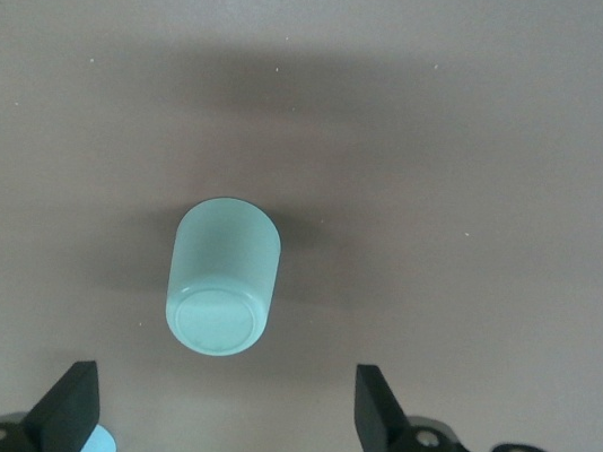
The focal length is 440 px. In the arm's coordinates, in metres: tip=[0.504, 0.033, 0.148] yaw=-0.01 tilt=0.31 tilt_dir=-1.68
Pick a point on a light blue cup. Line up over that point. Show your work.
Light blue cup: pixel (226, 255)
Where the gripper would land: (245, 244)
Error right in the picture ≈ -0.011 m
Error up in the picture ≈ -0.001 m
Picture right, in the arm's axes = (cos(yaw), sin(yaw)) = (cos(-0.01), sin(-0.01)) = (1.000, -0.010)
Picture up, in the arm's axes = (-sin(yaw), cos(yaw)) = (0.010, 1.000)
Move = error right · picture right + error up · picture up = -0.011 · (1.000, -0.010) + (-0.001) · (0.010, 1.000) = (-0.011, -0.001) m
Goal = tip + move = (0.504, 0.033) + (-0.011, -0.001) = (0.493, 0.032) m
Distance to move = √((-0.011)² + (-0.001)²) = 0.011 m
Lined up before the move (within 0.02 m)? 0.011 < 0.02, so yes
